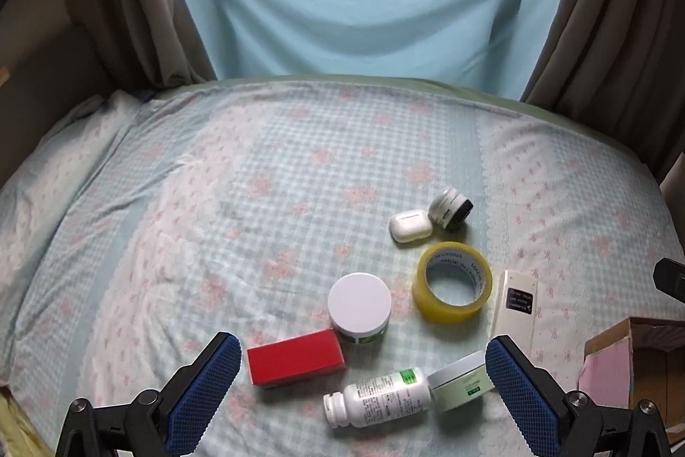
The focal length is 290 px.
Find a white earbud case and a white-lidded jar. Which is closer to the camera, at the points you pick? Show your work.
White earbud case: pixel (411, 226), depth ≈ 39.7 cm
White-lidded jar: pixel (360, 307), depth ≈ 30.3 cm
Comparison: 30.3 < 39.7
Closer: white-lidded jar
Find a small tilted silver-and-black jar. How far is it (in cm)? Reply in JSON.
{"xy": [451, 210], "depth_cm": 37.6}
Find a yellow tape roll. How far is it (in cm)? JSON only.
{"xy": [452, 282], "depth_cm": 37.4}
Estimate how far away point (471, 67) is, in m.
0.764
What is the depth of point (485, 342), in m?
0.334
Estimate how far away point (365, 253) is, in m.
0.393
